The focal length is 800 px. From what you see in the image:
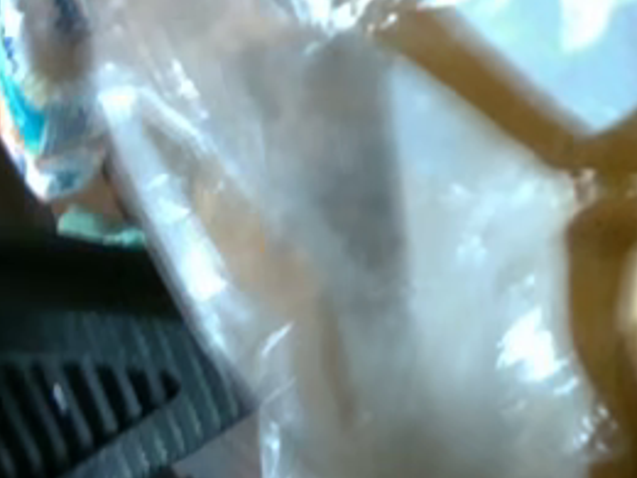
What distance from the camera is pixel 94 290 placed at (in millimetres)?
137

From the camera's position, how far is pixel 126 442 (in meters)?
0.14

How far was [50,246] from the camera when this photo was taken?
149mm

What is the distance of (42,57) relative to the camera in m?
0.22

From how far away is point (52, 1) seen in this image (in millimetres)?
221

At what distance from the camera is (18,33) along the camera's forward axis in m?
0.22

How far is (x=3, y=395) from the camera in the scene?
0.456ft

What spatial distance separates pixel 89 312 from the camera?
13.3 centimetres

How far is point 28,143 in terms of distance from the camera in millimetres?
271
